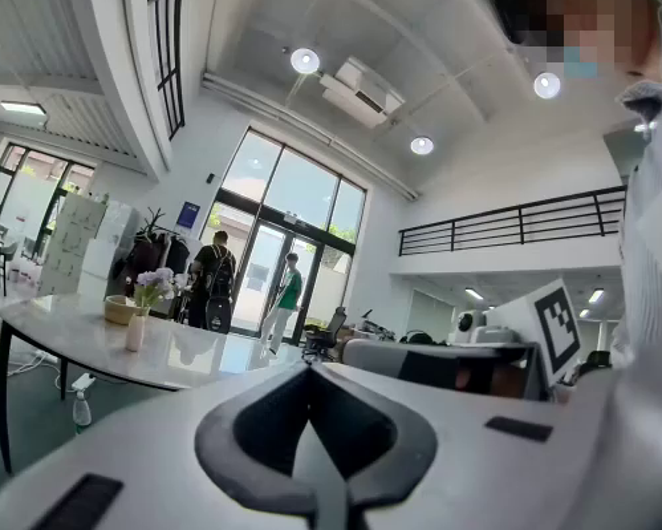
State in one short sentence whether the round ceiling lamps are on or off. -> The round ceiling lamps are on.
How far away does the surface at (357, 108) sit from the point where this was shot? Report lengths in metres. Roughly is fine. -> 3.7 metres
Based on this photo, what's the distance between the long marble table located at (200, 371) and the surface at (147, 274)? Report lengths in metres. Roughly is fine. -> 0.4 metres
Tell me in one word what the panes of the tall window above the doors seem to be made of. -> Glass.
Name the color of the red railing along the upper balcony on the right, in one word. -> Black.
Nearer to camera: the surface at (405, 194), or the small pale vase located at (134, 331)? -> the small pale vase located at (134, 331)
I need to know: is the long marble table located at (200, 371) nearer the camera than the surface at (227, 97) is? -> yes
